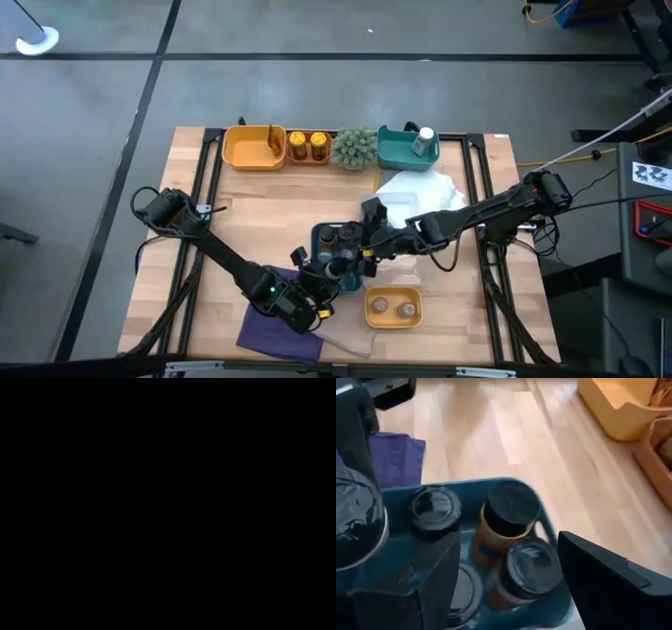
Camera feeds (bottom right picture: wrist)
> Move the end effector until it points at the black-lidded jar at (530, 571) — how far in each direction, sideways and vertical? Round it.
Needs 2 cm right and 5 cm down to point at the black-lidded jar at (530, 571).
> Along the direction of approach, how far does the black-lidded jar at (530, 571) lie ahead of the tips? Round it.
Roughly 4 cm ahead of the tips.
